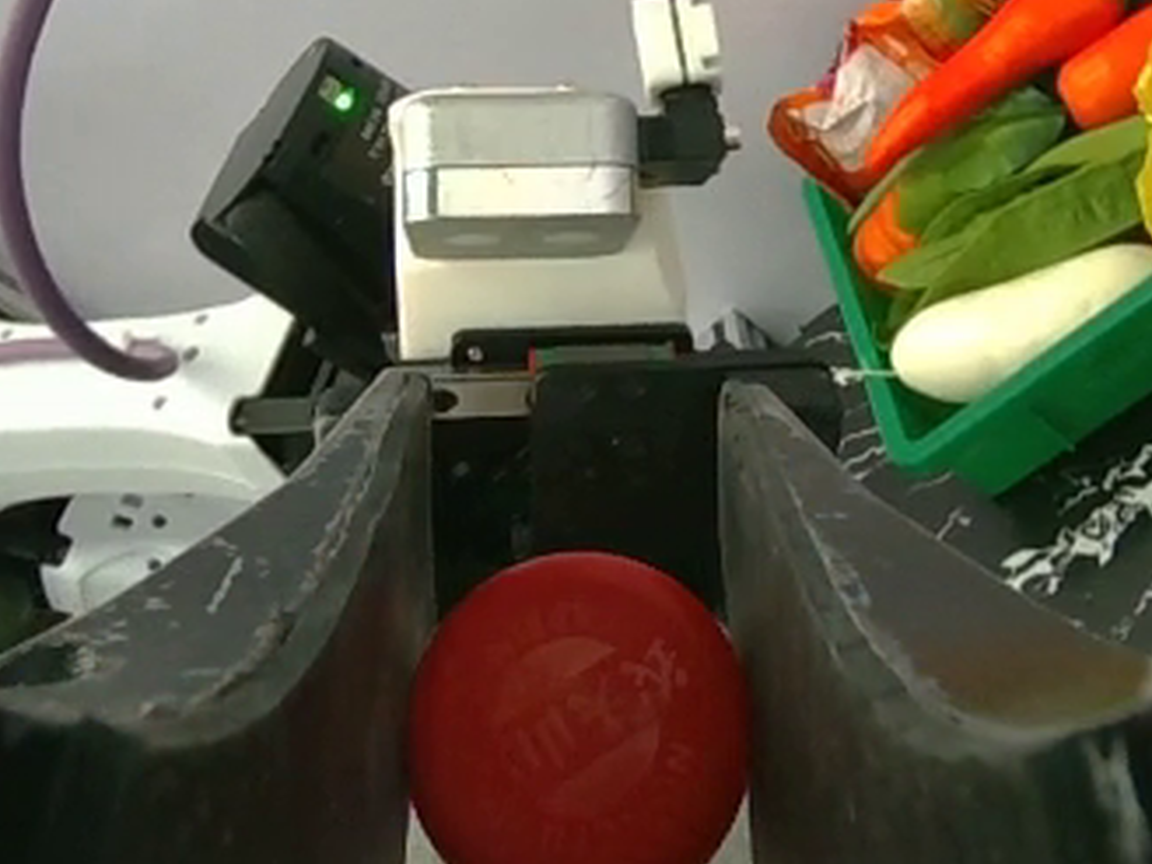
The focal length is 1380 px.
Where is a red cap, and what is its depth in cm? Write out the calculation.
Location: (579, 690)
Edge pixels: (411, 739), (747, 739)
Apparent size = 747 − 411 = 336 px
Real size ≈ 2.8 cm
Distance = focal length × real size / apparent size = 1380 × 2.8 / 336 = 11.5 cm
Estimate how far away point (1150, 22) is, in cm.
63.1
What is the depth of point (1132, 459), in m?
0.590
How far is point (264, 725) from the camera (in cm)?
7.0
